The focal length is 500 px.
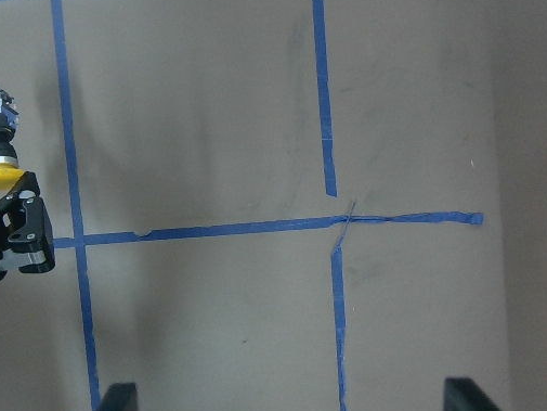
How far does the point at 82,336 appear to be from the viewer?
48.0cm

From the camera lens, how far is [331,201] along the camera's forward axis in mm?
468

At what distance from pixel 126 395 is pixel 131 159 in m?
0.359

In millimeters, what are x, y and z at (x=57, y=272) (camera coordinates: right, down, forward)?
(-208, 65, 476)

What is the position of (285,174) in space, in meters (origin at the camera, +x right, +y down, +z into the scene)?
(0.011, -0.029, 0.467)

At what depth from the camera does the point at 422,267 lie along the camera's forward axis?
0.470m

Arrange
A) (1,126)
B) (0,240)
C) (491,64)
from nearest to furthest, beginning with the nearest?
(0,240) < (1,126) < (491,64)

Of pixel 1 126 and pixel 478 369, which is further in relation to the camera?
pixel 478 369

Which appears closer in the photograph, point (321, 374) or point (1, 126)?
point (1, 126)

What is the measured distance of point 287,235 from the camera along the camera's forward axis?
1.544 ft

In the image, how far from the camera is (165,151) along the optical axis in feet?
1.533

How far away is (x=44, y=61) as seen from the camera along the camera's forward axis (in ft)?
1.520

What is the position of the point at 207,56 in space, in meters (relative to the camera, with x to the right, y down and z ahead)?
(-0.061, -0.136, 0.461)

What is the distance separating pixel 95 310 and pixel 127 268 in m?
0.053

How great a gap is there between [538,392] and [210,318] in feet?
1.029

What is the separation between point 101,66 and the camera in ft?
1.518

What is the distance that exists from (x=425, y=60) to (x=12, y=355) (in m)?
0.482

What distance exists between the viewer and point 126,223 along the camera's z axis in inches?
18.60

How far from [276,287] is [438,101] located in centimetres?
22.4

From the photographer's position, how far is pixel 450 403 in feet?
0.464

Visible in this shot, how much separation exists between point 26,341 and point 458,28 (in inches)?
19.69

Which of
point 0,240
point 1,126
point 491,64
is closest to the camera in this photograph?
point 0,240

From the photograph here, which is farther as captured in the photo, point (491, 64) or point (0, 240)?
point (491, 64)
